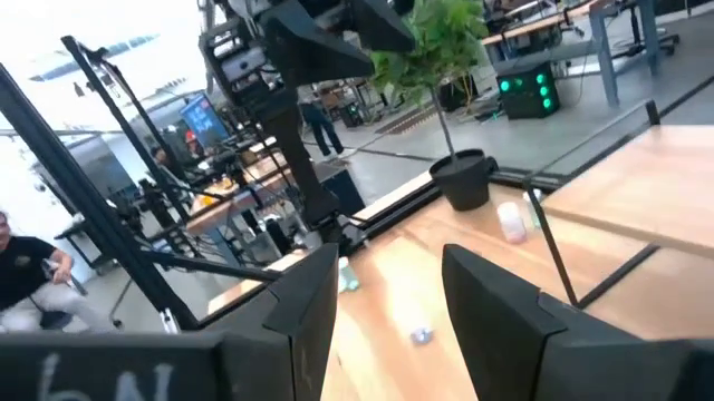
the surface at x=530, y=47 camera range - 377.2 cm
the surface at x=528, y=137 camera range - 334.6 cm
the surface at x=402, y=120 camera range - 581.6 cm
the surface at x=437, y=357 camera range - 46.2 cm
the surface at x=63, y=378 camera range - 3.4 cm
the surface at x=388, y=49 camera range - 25.8 cm
